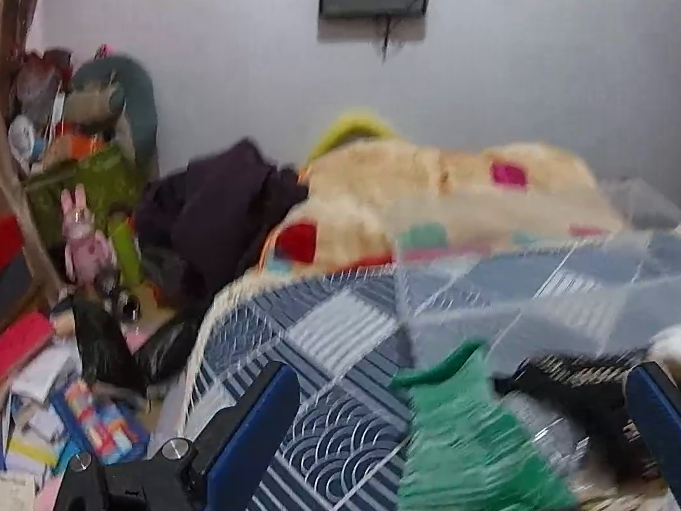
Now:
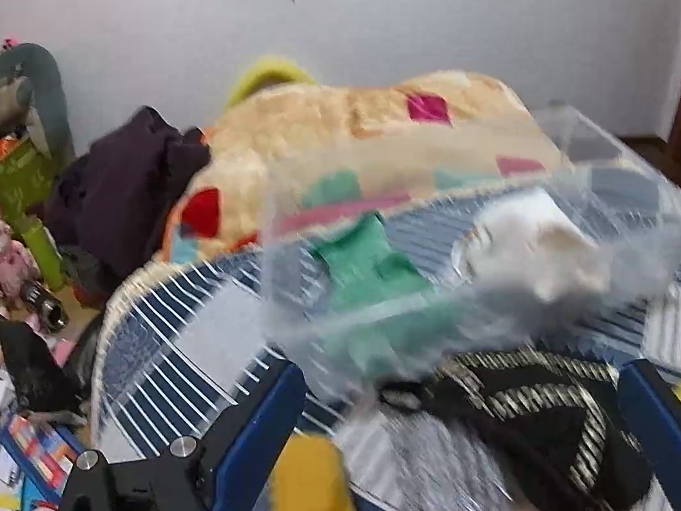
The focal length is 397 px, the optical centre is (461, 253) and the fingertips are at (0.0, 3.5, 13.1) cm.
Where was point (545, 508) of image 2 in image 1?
[604, 468]
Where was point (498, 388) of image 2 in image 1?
[576, 369]
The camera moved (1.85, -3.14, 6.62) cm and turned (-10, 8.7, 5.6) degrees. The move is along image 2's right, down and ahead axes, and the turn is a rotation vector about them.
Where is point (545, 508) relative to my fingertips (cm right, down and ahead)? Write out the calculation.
Match in image 1: (604, 468)
Lens distortion: too large to triangulate
Depth by eye: about 12.6 cm
Right of the camera: about 3.2 cm
Down from the camera: about 9.7 cm
From the fingertips = (right, down, depth) - fingertips = (3.2, 9.7, 12.6) - (0.0, 3.5, 13.1) = (3.2, 6.2, -0.5) cm
Is that point where the fingertips would close? no
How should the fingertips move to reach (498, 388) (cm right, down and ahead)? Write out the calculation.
Match in image 1: (576, 369)
Lens distortion: small
Without the rotation = (576, 369) rotated by (10, -8.7, -5.6) degrees = (517, 286)
Shift in y = 286 - 388 = -102 px
Pixels from centre = 286 - 253 = 33 px
Depth = (focal length * move down - pixels from centre * move ahead) / shift = (397 * (-3.14) - 33 * 6.62) / (-102) = (-1246.58 - 218.46) / (-102) = -1465.04 / (-102) = 14.4 cm
Right of the camera: about 1.4 cm
Down from the camera: about 5.1 cm
From the fingertips = (right, down, depth) - fingertips = (1.4, 5.1, 14.4) - (0.0, 3.5, 13.1) = (1.4, 1.6, 1.3) cm
Is that point where the fingertips would close? no
